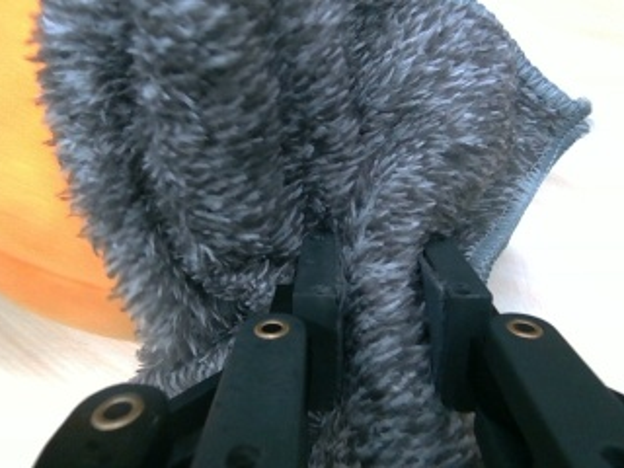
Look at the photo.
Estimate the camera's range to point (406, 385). 8.0 cm or so.
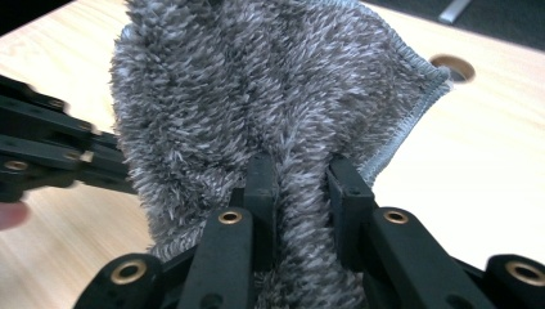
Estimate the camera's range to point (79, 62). 36.2 cm or so.
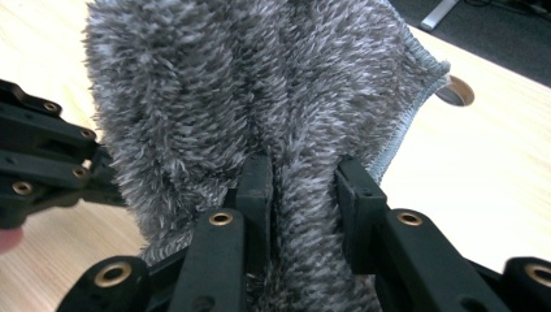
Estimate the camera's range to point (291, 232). 8.5 cm or so.
